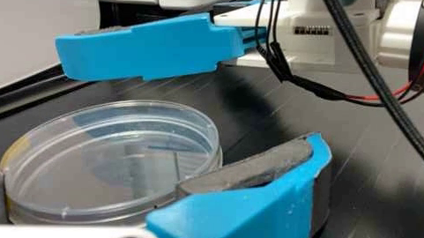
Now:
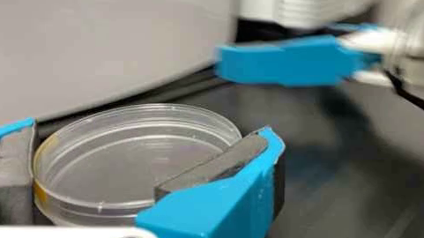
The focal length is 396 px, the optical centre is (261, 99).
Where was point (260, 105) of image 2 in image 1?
hidden
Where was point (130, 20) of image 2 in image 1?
out of view
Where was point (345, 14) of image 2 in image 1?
out of view
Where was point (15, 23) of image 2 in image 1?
out of view
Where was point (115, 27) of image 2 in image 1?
out of view
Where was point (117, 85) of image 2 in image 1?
out of view
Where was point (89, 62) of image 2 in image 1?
out of view
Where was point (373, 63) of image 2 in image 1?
[254, 42]
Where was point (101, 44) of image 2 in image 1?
out of view
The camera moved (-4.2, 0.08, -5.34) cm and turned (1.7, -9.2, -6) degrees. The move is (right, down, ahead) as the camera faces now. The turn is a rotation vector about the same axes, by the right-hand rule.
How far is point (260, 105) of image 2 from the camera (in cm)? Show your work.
Match in image 1: hidden, so can't triangulate
Estimated depth ≈ 31.2 cm
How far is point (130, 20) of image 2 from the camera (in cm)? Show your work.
Match in image 1: out of view, so can't triangulate
Estimated depth ≈ 29.2 cm
